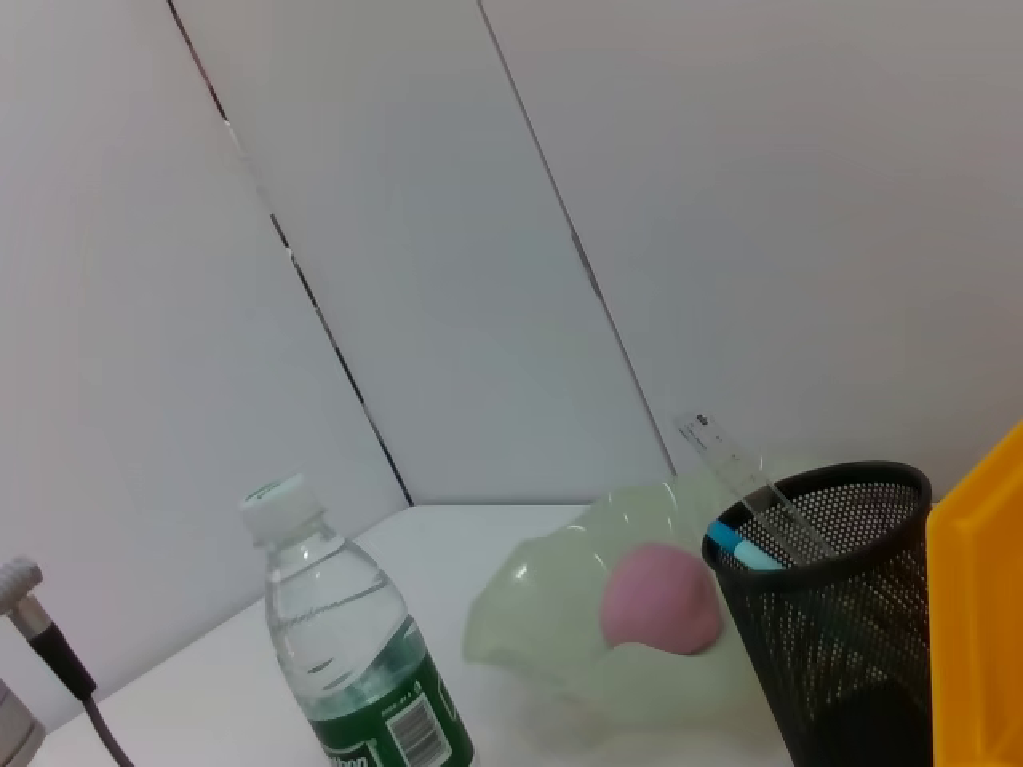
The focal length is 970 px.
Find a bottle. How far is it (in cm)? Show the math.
Position in the image: (358, 657)
Edge pixels: (279, 668), (406, 607)
Span in pixels = √((406 − 279)² + (668 − 607)²) = 141 px
Physical span ≈ 5.8 cm
Distance from the camera = focal length × physical span / span in pixels = 970 × 5.8 / 141 = 39.9 cm
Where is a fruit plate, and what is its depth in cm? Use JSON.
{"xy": [528, 614], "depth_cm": 54.4}
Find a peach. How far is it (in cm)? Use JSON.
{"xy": [660, 600], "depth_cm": 48.9}
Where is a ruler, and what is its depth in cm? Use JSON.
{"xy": [736, 464], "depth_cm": 38.0}
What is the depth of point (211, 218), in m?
0.93
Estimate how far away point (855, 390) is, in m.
0.57
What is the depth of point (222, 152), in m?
0.94
